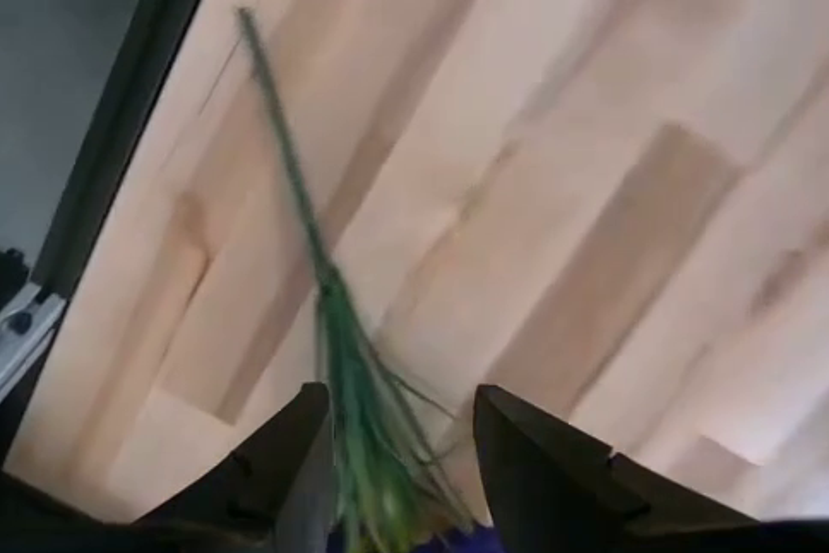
Q1. Along the gripper's forward direction, how far do the fingertips have left to the purple spray @ column 358, row 428? Use meters.
A1. approximately 0.112 m

Q2. From the wrist camera, does the purple spray @ column 358, row 428 show up left or right of the gripper?
A2. left

Q3. Looking at this wrist-camera photo, should the end effector go up or down to be pointed right at the purple spray @ column 358, row 428?
A3. down

